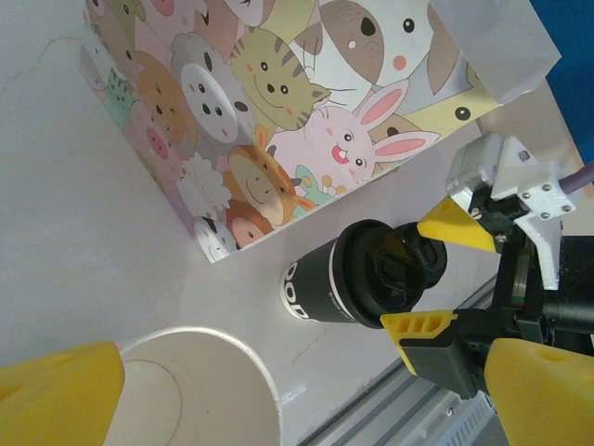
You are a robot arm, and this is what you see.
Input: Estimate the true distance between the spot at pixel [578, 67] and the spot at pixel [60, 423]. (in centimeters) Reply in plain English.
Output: The vector from the spot at pixel [578, 67] to the spot at pixel [60, 423] has a length of 82.8 cm.
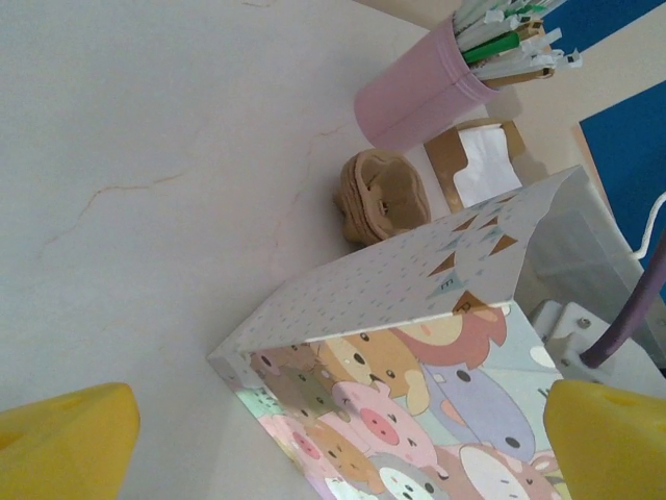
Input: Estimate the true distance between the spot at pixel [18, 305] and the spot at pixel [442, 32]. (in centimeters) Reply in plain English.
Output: The vector from the spot at pixel [18, 305] to the spot at pixel [442, 32] has a length of 45.0 cm.
